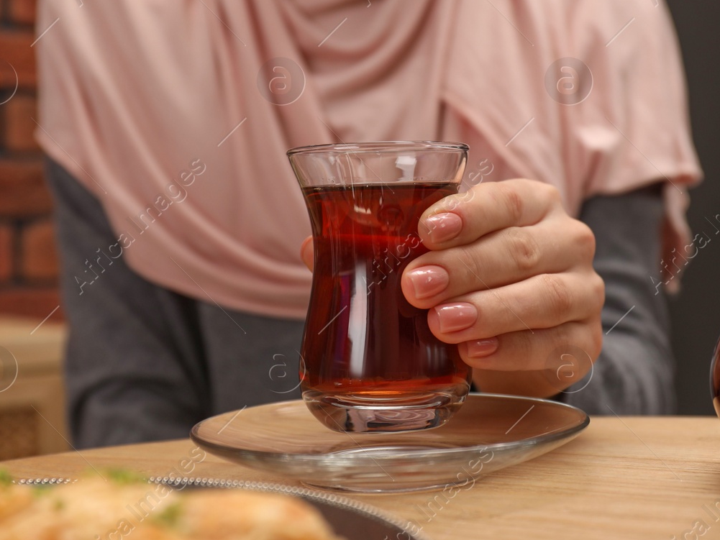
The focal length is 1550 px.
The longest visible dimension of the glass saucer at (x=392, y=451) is 13.6 centimeters.
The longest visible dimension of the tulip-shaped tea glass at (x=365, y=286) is 10.2 centimeters.
